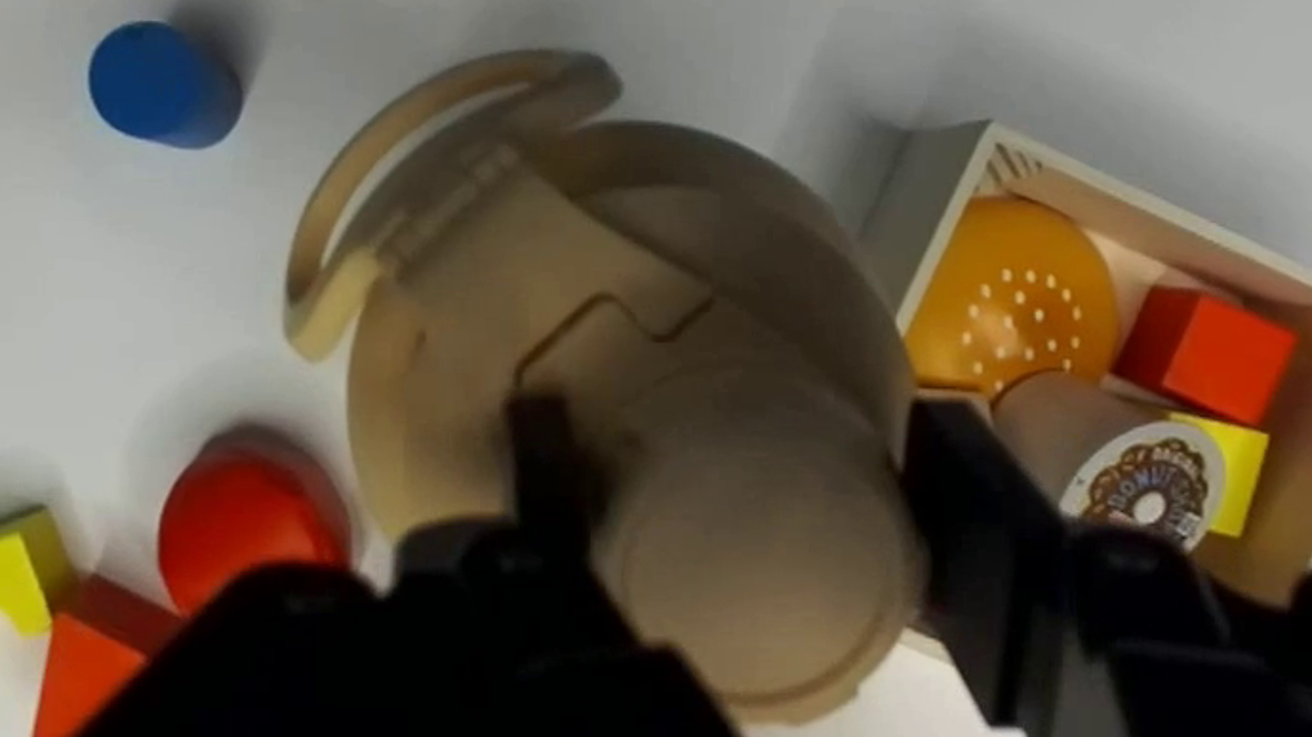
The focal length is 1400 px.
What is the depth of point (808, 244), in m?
0.177
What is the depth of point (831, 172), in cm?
42.6
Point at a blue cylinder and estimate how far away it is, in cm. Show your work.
Pixel: (164, 84)
Endpoints: (166, 21), (166, 145)
Apparent size = 145 - 21 = 124 px
True size ≈ 3.2 cm
Distance from the camera = focal length · true size / apparent size = 1400 · 3.2 / 124 = 36.1 cm
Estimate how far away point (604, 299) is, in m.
0.173
